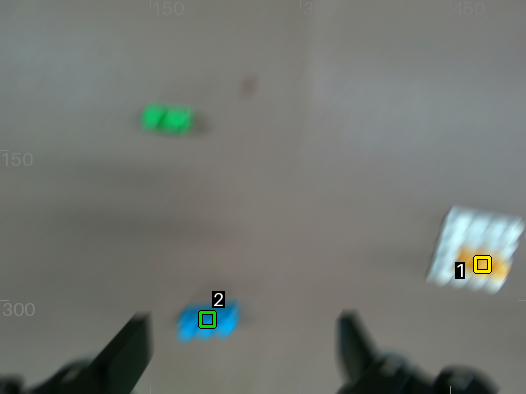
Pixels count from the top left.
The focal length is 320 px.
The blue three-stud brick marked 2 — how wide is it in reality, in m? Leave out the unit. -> 0.057
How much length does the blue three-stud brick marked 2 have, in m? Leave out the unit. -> 0.097
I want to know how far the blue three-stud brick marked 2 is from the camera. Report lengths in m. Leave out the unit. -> 0.546
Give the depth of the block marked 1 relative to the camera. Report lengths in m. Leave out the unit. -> 0.531
